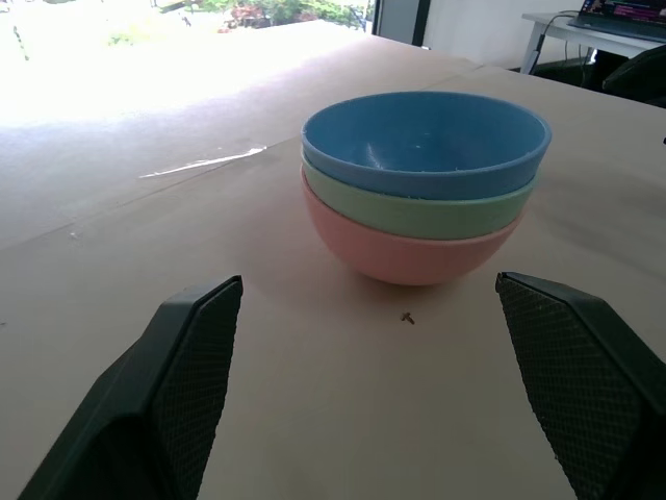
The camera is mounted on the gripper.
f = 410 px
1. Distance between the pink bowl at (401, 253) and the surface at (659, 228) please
Around 23.9 centimeters
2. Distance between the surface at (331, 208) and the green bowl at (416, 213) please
Around 4.8 centimeters
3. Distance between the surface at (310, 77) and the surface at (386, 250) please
Around 45.5 centimeters
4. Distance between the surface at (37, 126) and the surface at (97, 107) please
Around 6.8 centimeters
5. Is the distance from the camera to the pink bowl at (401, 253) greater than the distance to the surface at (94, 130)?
No
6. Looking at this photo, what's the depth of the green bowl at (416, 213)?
Around 18.3 centimeters
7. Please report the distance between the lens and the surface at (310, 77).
Around 58.0 centimeters
